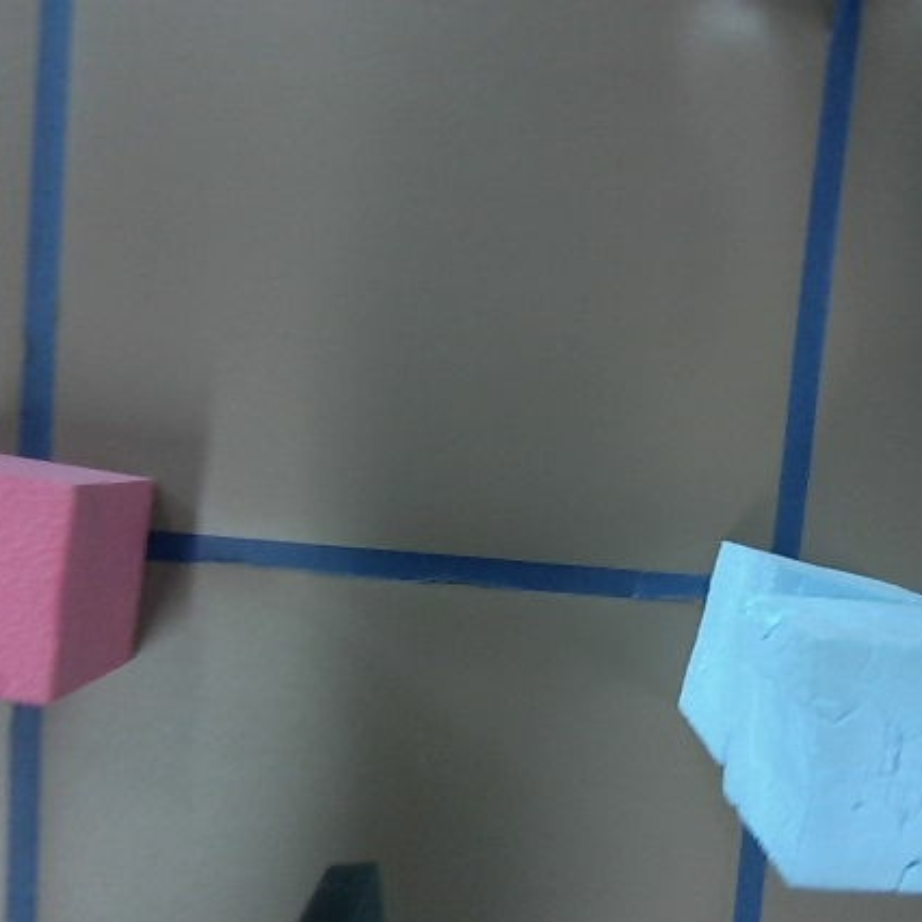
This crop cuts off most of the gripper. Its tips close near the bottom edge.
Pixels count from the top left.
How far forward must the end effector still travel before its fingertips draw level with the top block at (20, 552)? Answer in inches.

4.1 inches

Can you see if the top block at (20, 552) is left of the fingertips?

Yes

